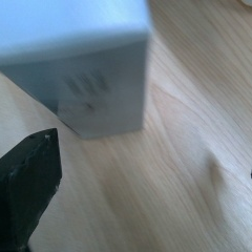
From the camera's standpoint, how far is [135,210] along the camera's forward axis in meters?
0.124

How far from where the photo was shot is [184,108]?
135mm

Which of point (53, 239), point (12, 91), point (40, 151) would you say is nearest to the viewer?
point (40, 151)

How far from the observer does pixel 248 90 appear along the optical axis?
0.135 metres

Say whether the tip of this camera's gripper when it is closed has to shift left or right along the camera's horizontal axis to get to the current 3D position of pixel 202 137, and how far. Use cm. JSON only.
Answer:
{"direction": "right", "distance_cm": 3.0}

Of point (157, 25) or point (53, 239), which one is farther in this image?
point (157, 25)

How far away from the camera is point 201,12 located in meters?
0.150

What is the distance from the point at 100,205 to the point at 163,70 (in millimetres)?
88

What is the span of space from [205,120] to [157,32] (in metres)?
0.066

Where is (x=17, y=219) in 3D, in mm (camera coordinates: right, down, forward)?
(-30, 26, 63)

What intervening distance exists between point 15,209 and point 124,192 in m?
0.073

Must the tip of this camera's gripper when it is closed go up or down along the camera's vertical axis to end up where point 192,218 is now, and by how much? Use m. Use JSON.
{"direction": "down", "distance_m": 0.042}

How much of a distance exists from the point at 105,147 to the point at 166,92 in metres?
0.049

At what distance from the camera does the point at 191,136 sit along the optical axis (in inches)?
5.16

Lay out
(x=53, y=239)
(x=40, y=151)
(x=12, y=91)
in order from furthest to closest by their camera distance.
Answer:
1. (x=12, y=91)
2. (x=53, y=239)
3. (x=40, y=151)

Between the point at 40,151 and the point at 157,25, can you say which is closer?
the point at 40,151

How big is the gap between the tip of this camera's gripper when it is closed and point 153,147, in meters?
0.020

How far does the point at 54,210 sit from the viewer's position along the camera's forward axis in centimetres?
12.8

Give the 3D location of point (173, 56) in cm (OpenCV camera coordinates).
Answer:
(3.1, -4.5, 14.4)

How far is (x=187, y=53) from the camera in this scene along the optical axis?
14.4 cm

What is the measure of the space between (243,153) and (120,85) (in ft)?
0.297

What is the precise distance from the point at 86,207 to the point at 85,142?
0.120ft

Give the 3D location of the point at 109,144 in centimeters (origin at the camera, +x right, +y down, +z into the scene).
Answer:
(-0.9, 1.1, 13.4)

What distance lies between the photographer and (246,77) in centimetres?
13.7

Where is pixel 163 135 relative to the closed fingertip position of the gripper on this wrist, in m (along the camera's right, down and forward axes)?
(0.008, -0.003, 0.021)

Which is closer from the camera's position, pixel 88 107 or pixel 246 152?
pixel 88 107

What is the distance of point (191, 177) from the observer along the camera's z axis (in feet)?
0.412
